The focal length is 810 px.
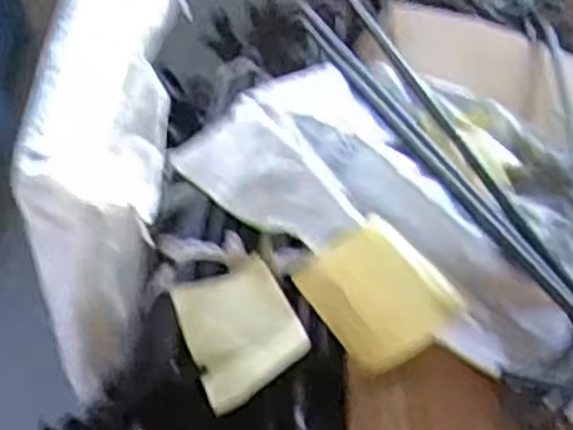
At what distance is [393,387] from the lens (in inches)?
35.53

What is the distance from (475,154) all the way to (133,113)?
1.493ft

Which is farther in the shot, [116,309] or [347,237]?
[116,309]

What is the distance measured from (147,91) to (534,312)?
549 mm

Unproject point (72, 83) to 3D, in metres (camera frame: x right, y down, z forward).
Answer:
(-0.269, -0.165, 1.022)

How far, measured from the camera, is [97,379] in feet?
3.33

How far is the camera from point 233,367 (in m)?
0.99

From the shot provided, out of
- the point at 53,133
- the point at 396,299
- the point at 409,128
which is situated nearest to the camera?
the point at 396,299

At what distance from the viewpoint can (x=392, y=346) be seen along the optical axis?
2.878 ft

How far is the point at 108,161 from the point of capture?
3.211 ft

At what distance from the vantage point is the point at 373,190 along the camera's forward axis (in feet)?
3.29

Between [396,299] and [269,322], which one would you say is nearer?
[396,299]

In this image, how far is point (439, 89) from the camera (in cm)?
122.6

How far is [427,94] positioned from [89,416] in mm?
654

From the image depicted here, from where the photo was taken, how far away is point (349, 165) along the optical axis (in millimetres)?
1000

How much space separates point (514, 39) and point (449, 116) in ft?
1.18

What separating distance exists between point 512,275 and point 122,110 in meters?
0.51

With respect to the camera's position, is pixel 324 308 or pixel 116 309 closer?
pixel 324 308

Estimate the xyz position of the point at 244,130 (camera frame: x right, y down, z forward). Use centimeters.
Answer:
(-4.9, -9.8, 93.9)

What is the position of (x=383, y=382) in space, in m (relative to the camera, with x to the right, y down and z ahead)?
(0.109, 0.188, 0.915)

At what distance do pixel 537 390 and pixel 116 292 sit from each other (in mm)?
518

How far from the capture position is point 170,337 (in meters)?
1.05

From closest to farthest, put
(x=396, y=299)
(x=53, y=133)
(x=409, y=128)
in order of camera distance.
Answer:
1. (x=396, y=299)
2. (x=53, y=133)
3. (x=409, y=128)
